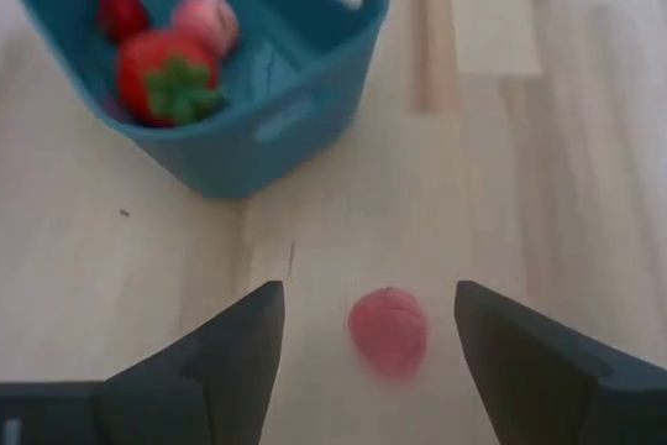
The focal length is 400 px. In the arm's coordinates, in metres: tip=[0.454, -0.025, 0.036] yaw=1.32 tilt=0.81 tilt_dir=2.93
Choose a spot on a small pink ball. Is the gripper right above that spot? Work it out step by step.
Small pink ball: at (201, 20)
Where the gripper would land: (373, 313)
Gap right in the image ~ -0.072 m
Gap up in the image ~ 0.128 m
Image right, in the arm's axes = (cos(yaw), sin(yaw)) = (cos(1.32), sin(1.32)) = (0.248, 0.969)
Image up, in the arm's axes = (-sin(yaw), cos(yaw)) = (-0.969, 0.248)
Move = gap right * image right + gap up * image up = -0.072 * (0.248, 0.969) + 0.128 * (-0.969, 0.248) = (-0.142, -0.038) m
New position = tip + move = (0.454, -0.025) + (-0.142, -0.038) = (0.312, -0.063) m
Length of the move = sqrt((-0.142)**2 + (-0.038)**2) = 0.147 m
Lined up (within 0.02 m)? 0.147 >= 0.02, so no
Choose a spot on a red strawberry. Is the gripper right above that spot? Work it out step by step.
Red strawberry: at (169, 69)
Where the gripper would land: (373, 313)
Gap right in the image ~ -0.077 m
Gap up in the image ~ 0.093 m
Image right, in the arm's axes = (cos(yaw), sin(yaw)) = (cos(1.32), sin(1.32)) = (0.248, 0.969)
Image up, in the arm's axes = (-sin(yaw), cos(yaw)) = (-0.969, 0.248)
Move = gap right * image right + gap up * image up = -0.077 * (0.248, 0.969) + 0.093 * (-0.969, 0.248) = (-0.109, -0.052) m
New position = tip + move = (0.454, -0.025) + (-0.109, -0.052) = (0.345, -0.077) m
Length of the move = sqrt((-0.109)**2 + (-0.052)**2) = 0.121 m
Lined up (within 0.02 m)? 0.121 >= 0.02, so no
